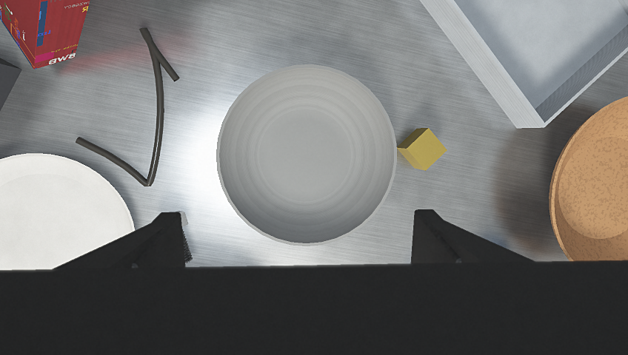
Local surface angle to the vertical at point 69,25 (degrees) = 0
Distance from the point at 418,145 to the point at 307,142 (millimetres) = 111
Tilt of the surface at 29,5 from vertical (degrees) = 34
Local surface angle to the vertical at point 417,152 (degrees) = 89
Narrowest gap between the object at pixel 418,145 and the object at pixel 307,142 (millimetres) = 12
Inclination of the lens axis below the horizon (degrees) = 80
